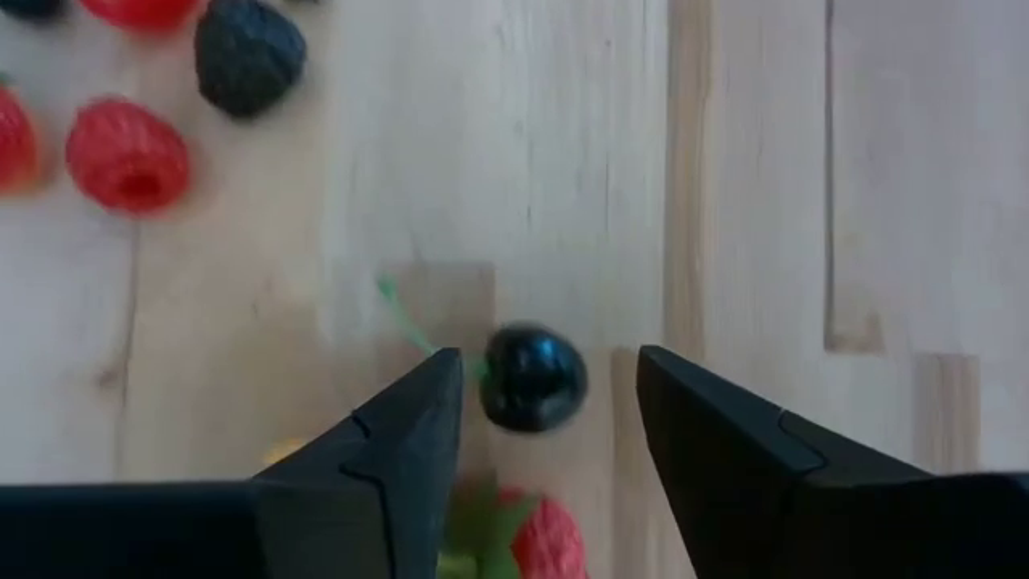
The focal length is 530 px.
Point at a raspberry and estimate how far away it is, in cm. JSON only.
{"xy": [127, 156], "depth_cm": 11.1}
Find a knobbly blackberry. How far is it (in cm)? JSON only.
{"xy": [250, 55], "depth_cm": 11.4}
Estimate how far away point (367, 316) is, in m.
0.131
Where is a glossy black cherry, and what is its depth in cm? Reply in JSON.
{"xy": [534, 378], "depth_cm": 11.5}
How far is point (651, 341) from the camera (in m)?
0.136
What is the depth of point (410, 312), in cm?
13.2
